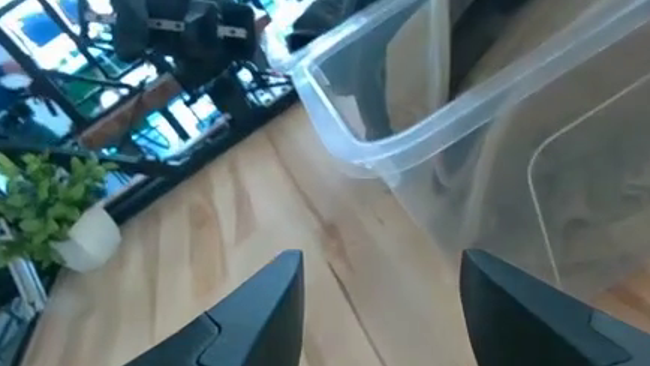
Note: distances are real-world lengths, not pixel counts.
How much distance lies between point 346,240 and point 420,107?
16.0 cm

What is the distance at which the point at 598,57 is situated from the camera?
18.0cm

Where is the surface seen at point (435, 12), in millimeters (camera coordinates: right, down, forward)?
(45, -69, 198)

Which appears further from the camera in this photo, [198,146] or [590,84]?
[198,146]

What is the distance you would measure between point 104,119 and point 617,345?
1846 millimetres

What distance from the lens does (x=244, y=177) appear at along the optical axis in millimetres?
647

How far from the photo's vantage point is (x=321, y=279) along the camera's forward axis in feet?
1.28

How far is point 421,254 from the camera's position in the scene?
34.8 cm

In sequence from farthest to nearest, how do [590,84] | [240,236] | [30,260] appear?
[30,260] → [240,236] → [590,84]

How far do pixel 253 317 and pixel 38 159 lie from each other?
0.67m

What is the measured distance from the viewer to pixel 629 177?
24.0 cm

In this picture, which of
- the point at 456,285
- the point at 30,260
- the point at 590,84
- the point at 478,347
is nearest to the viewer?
the point at 478,347

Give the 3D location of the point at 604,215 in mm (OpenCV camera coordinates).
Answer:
(148, 17, 251)

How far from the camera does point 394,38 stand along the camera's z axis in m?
0.32

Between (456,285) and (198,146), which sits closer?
(456,285)

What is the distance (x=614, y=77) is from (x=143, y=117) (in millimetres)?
1703

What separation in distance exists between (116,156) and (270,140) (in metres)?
0.22

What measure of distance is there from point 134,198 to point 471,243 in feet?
2.09

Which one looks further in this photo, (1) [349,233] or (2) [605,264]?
(1) [349,233]

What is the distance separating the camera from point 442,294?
0.31 meters

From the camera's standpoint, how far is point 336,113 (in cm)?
23.1

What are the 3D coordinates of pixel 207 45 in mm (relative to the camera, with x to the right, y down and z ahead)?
(-136, -159, 576)

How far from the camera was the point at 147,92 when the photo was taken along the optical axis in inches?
66.54
